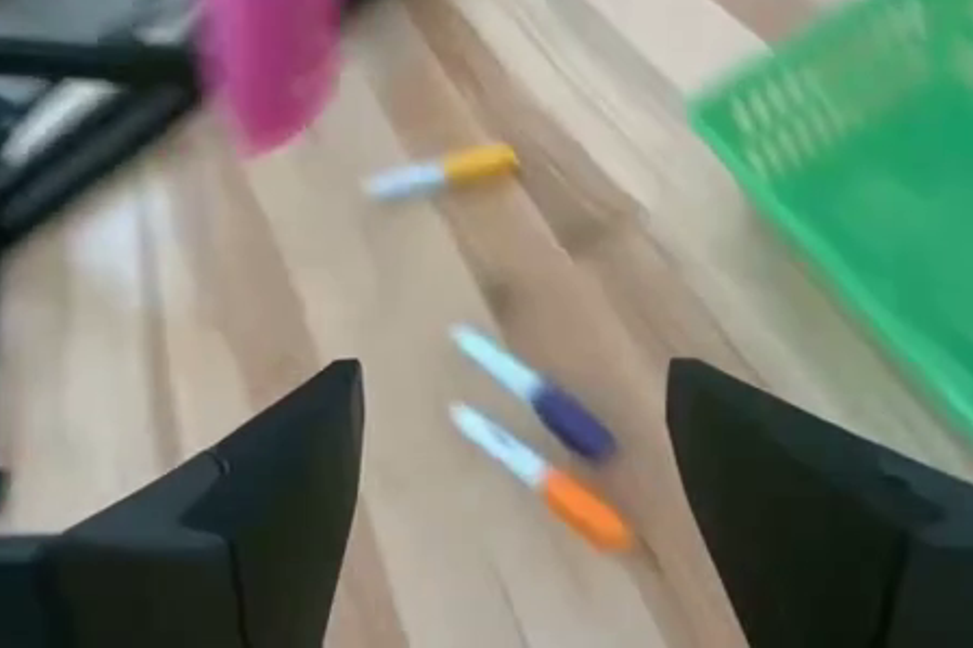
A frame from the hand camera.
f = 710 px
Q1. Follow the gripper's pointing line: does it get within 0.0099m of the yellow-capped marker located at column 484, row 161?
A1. Nope

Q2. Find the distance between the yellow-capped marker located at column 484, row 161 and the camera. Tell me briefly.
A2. The yellow-capped marker located at column 484, row 161 appears at a camera distance of 0.356m.

